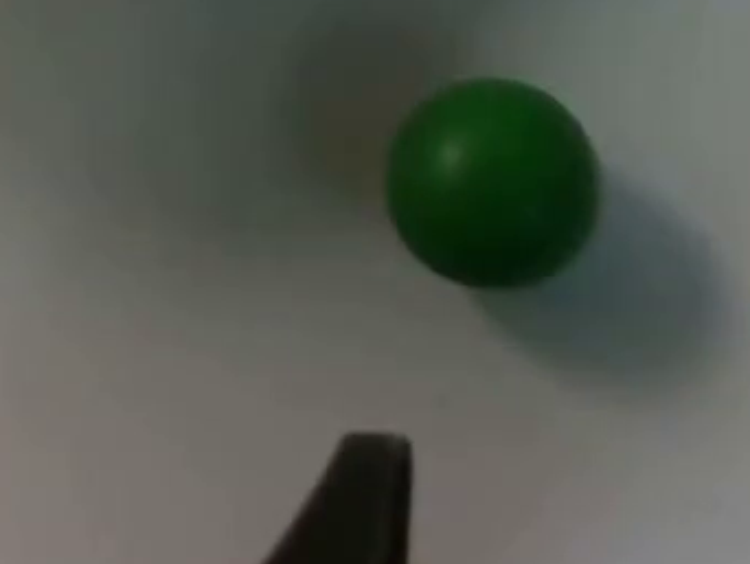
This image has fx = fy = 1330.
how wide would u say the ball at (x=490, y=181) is 42 mm or so.
